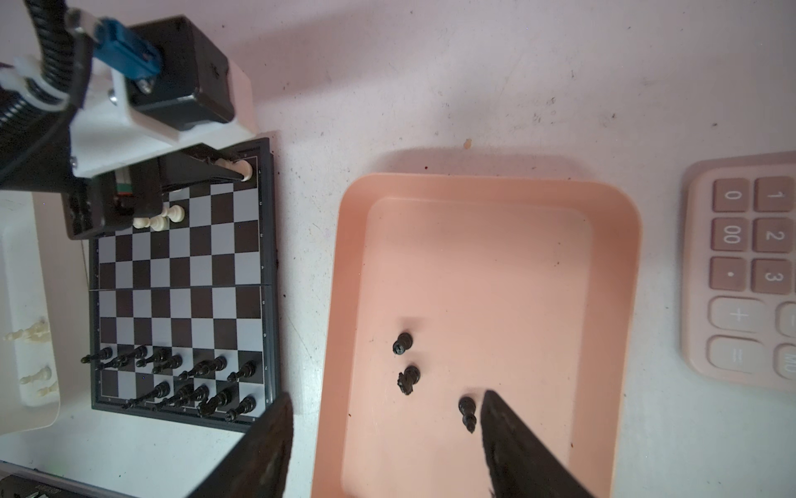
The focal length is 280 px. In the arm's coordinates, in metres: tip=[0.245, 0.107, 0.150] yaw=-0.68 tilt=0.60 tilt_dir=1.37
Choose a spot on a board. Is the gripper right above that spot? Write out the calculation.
Board: pixel (183, 284)
Spot straight below the gripper: (433, 324)
Error right in the picture ≈ -0.242 m
Error up in the picture ≈ 0.028 m
Picture right, in the arm's axes = (cos(yaw), sin(yaw)) = (cos(-0.68), sin(-0.68)) = (0.778, -0.629)
Picture up, in the arm's axes = (-sin(yaw), cos(yaw)) = (0.629, 0.778)
Move = error right × picture right + error up × picture up = -0.242 × (0.778, -0.629) + 0.028 × (0.629, 0.778) = (-0.171, 0.174) m
New position = tip + move = (0.245, 0.107) + (-0.171, 0.174) = (0.074, 0.281) m
Length of the move = √((-0.171)² + 0.174²) = 0.244 m
Lined up (within 0.02 m)? 0.244 ≥ 0.02, so no
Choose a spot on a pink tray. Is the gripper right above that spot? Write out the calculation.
Pink tray: pixel (498, 265)
Spot straight below the gripper: (433, 324)
Error right in the picture ≈ 0.050 m
Error up in the picture ≈ 0.044 m
Picture right, in the arm's axes = (cos(yaw), sin(yaw)) = (cos(-0.68), sin(-0.68)) = (0.778, -0.629)
Picture up, in the arm's axes = (-sin(yaw), cos(yaw)) = (0.629, 0.778)
Move = error right × picture right + error up × picture up = 0.050 × (0.778, -0.629) + 0.044 × (0.629, 0.778) = (0.067, 0.003) m
New position = tip + move = (0.245, 0.107) + (0.067, 0.003) = (0.312, 0.110) m
Length of the move = √(0.067² + 0.003²) = 0.067 m
Lined up (within 0.02 m)? 0.067 ≥ 0.02, so no
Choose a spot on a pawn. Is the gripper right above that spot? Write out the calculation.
Pawn: pixel (106, 351)
Spot straight below the gripper: (433, 324)
Error right in the picture ≈ -0.354 m
Error up in the picture ≈ -0.043 m
Picture right, in the arm's axes = (cos(yaw), sin(yaw)) = (cos(-0.68), sin(-0.68)) = (0.778, -0.629)
Picture up, in the arm's axes = (-sin(yaw), cos(yaw)) = (0.629, 0.778)
Move = error right × picture right + error up × picture up = -0.354 × (0.778, -0.629) + (-0.043) × (0.629, 0.778) = (-0.302, 0.189) m
New position = tip + move = (0.245, 0.107) + (-0.302, 0.189) = (-0.057, 0.296) m
Length of the move = √((-0.302)² + 0.189²) = 0.356 m
Lined up (within 0.02 m)? 0.356 ≥ 0.02, so no
